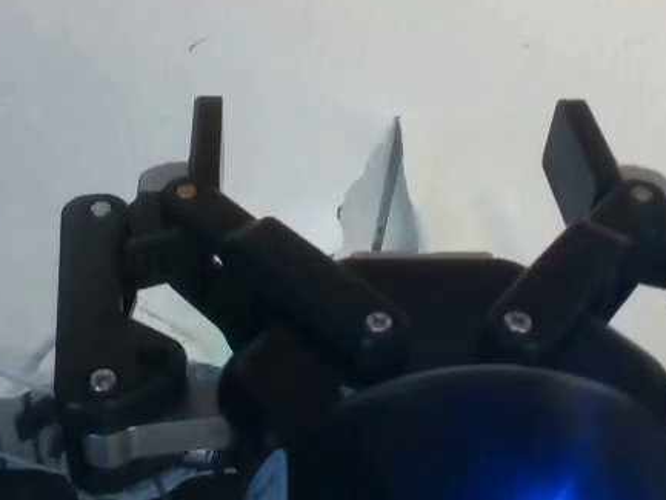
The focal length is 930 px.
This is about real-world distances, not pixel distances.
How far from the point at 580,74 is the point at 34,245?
0.447 m

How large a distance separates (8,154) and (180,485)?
0.507m

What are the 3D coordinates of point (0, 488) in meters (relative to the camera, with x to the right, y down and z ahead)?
(-0.371, 0.267, 1.032)

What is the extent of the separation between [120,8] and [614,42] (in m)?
0.334

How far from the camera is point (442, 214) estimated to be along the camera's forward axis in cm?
76.4

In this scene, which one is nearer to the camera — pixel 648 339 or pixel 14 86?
pixel 14 86

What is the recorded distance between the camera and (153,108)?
669 millimetres

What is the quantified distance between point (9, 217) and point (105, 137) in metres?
0.120

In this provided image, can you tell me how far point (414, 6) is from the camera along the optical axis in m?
0.622

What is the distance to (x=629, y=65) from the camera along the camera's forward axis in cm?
67.0

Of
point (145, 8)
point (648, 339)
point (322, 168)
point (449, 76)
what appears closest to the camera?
point (145, 8)

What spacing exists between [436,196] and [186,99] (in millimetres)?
214

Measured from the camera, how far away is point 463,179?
0.737m

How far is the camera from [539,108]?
0.692m

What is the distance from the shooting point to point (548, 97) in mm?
685

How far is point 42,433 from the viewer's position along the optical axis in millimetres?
969

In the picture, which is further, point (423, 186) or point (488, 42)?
point (423, 186)

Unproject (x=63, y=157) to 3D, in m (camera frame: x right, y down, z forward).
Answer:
(-0.204, -0.070, 0.697)

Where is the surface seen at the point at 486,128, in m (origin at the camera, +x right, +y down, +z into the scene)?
(0.113, -0.090, 0.702)

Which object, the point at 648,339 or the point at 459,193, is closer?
the point at 459,193

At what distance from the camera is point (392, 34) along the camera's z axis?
25.08 inches

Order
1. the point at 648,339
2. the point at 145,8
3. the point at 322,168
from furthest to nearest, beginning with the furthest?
the point at 648,339
the point at 322,168
the point at 145,8

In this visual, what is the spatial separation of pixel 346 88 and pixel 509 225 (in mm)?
199
